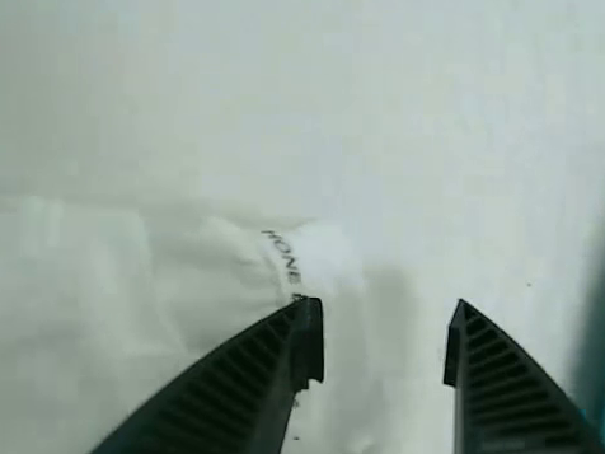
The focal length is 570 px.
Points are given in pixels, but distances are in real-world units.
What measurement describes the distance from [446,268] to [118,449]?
0.268ft

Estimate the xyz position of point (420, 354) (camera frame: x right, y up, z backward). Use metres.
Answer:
(0.028, -0.030, -0.134)

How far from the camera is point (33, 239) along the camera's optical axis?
0.141 metres

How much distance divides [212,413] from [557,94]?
0.109m

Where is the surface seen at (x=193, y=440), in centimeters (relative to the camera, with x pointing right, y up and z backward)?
(-1.7, -3.3, -9.0)

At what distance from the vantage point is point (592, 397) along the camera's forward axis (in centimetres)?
13.1

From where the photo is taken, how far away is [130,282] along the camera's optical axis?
13.7cm

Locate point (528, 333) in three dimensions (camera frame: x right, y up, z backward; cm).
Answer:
(5.4, -2.6, -13.3)

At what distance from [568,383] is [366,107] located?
83 mm

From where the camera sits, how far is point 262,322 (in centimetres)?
12.0

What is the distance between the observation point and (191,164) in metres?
0.141

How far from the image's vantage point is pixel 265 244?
5.36 inches

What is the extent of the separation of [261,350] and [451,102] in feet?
0.248

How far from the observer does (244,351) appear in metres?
0.110

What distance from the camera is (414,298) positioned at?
0.136 meters

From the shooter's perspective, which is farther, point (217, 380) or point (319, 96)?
point (319, 96)

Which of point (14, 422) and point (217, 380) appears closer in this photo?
point (217, 380)

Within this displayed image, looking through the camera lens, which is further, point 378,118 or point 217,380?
point 378,118

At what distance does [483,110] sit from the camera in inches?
5.45

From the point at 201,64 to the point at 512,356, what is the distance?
0.322ft

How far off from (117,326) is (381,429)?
0.066m
